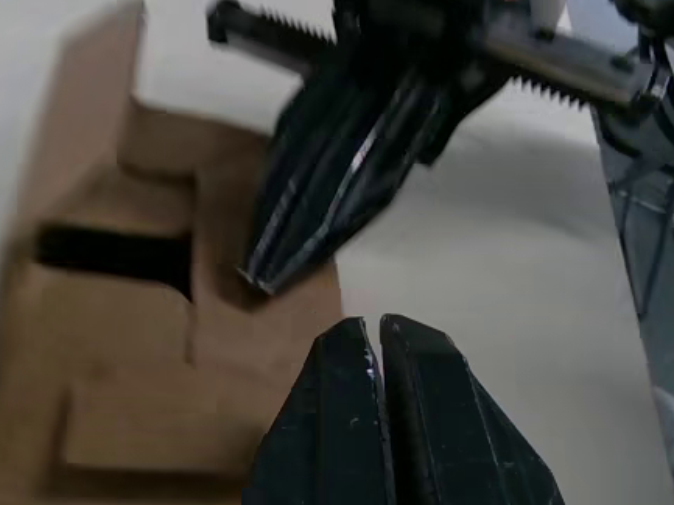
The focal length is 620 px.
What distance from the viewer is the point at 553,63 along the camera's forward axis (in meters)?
0.145

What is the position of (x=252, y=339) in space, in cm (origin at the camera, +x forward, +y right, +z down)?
(11.6, -1.6, 1.7)

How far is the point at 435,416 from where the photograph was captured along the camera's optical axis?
2.63 inches

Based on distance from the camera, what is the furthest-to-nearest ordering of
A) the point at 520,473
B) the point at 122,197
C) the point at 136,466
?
the point at 122,197, the point at 136,466, the point at 520,473

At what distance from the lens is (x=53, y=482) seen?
90 mm

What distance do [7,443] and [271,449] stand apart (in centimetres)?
5.1

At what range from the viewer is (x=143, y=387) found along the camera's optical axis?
0.332 ft

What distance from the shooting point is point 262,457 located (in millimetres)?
66

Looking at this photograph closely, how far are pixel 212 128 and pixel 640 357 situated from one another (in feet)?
0.719

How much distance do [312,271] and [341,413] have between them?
2.47 inches

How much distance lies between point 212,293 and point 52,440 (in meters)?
0.040

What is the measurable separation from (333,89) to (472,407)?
0.102 metres

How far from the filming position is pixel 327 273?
132 millimetres

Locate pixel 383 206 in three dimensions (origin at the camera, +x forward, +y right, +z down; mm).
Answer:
(140, 10, -10)

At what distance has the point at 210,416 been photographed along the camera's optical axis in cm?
10.1

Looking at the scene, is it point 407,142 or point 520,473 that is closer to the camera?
point 520,473

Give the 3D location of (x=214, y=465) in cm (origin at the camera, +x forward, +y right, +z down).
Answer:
(9.5, -2.0, 3.4)

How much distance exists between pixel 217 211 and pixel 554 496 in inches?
3.68

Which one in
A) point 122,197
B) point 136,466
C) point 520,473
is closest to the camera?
point 520,473

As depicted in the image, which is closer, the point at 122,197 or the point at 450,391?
the point at 450,391

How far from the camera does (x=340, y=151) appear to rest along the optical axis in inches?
5.60

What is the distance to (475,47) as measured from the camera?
14.4 cm

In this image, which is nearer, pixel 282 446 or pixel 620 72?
pixel 282 446
